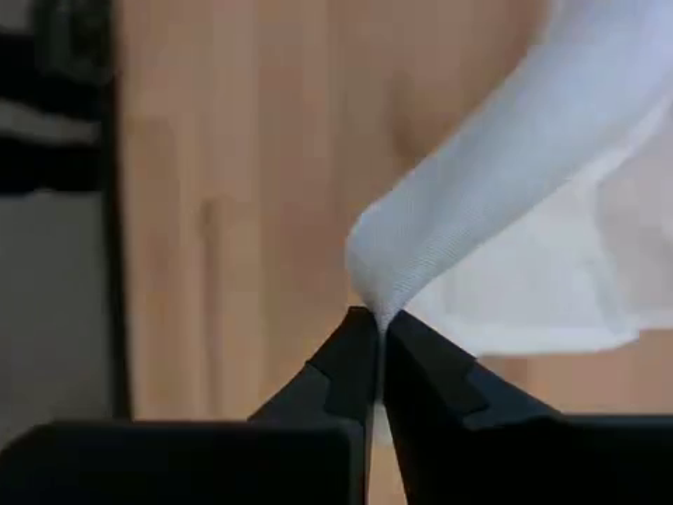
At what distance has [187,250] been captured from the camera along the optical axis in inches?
13.45

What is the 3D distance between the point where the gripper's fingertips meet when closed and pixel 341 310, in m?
0.22

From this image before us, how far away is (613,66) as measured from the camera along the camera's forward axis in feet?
0.57

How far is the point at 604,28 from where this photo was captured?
0.17m

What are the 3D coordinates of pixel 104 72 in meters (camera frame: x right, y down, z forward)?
(-0.165, -0.128, 0.325)

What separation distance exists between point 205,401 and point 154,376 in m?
0.04

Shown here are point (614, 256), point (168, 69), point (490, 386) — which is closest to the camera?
point (490, 386)

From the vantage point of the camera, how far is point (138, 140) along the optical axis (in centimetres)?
33.9

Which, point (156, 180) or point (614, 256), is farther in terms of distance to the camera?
point (156, 180)

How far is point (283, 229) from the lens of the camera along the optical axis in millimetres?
325

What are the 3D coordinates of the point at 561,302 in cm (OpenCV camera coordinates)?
(14.8, 3.3, 29.7)

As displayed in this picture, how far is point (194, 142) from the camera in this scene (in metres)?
0.33

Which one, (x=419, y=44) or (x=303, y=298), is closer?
(x=419, y=44)

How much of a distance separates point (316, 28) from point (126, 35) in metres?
0.14

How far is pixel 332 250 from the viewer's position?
1.051 feet

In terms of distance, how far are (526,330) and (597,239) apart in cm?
7.4

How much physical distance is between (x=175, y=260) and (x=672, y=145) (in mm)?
342

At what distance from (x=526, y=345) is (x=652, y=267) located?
93mm

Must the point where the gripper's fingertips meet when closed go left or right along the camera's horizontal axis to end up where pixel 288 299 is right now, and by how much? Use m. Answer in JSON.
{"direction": "left", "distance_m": 0.048}

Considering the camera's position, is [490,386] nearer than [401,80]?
Yes

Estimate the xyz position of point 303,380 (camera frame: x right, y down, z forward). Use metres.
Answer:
(-0.005, 0.019, 0.069)

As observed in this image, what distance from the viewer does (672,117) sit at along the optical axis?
0.889 feet

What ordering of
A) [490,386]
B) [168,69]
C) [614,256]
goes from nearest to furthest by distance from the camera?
[490,386] → [614,256] → [168,69]

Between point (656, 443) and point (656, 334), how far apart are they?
0.31 metres

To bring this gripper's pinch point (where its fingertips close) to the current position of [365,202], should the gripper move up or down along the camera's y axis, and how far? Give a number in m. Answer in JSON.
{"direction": "up", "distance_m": 0.052}

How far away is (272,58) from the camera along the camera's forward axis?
0.31m

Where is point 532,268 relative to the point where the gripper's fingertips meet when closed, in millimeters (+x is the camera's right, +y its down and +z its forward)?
(115, -7, 188)
